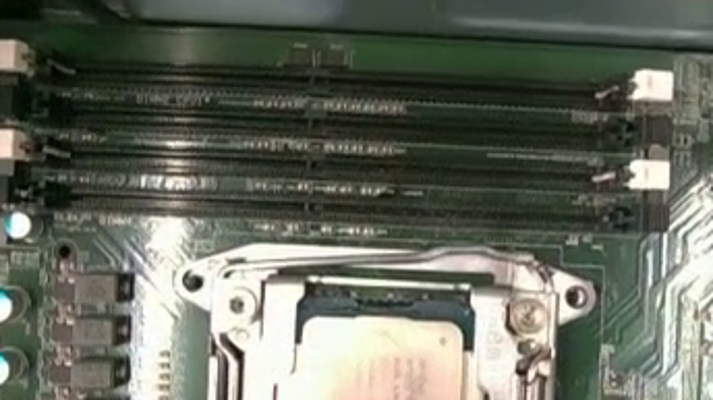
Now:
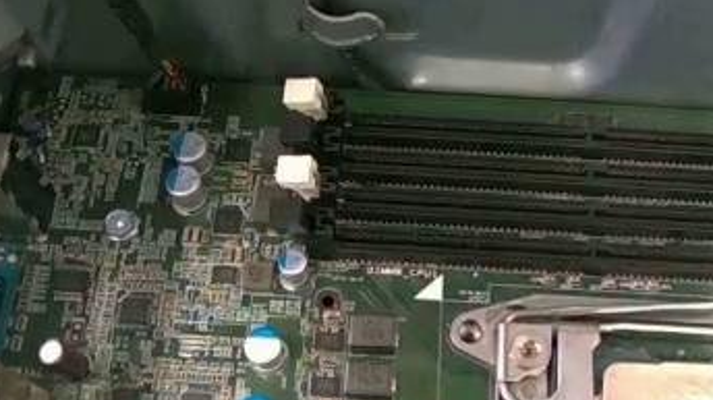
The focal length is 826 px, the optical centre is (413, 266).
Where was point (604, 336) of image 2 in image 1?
[310, 288]
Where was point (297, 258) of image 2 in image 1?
[22, 220]
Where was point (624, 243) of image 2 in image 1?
[344, 192]
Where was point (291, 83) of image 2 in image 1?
out of view
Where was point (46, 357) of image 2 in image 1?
out of view
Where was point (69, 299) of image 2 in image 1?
out of view
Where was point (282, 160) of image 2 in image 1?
out of view
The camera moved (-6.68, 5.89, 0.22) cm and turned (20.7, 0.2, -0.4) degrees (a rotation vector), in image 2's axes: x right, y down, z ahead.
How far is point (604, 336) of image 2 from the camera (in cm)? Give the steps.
Match in image 1: (310, 288)
Lens distortion: small
With the camera's turn undone = (310, 288) rotated by (-20.7, -0.2, 0.4) degrees = (297, 603)
Shift in x = 297 - 604 = -307 px
Pixels from centre = 297 - 413 = -116 px
Depth = (focal length · move right - pixels from centre · move ahead) / shift = (826 · (-6.68) - (-116) · 0.22) / (-307) = (-5517.68 - (-25.52)) / (-307) = -5492.16 / (-307) = 17.9 cm
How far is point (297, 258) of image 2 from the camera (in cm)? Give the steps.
Match in image 1: (22, 220)
Lens distortion: small
With the camera's turn undone = (22, 220) rotated by (-20.7, -0.2, 0.4) degrees = (-1, 524)
Shift in x = -1 - 297 = -298 px
Pixels from centre = -1 - 413 = -414 px
Depth = (focal length · move right - pixels from centre · move ahead) / shift = (826 · (-6.68) - (-414) · 0.22) / (-298) = (-5517.68 - (-91.08)) / (-298) = -5426.6 / (-298) = 18.2 cm
